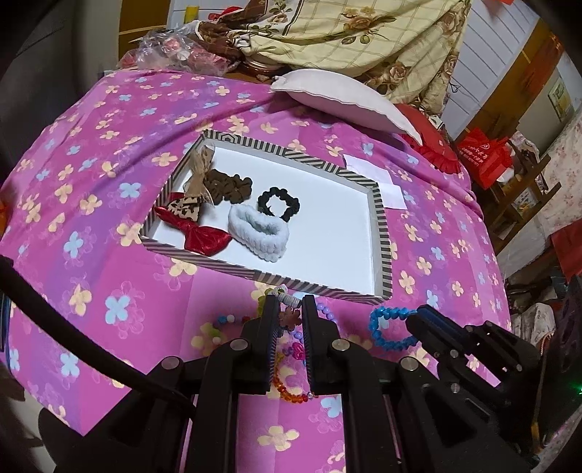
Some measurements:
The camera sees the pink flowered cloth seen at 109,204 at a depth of 25.3 centimetres.
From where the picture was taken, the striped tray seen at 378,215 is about 36.4 centimetres away.
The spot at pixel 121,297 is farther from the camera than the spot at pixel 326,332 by 11.9 centimetres.
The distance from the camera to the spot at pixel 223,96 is 47.4 centimetres.
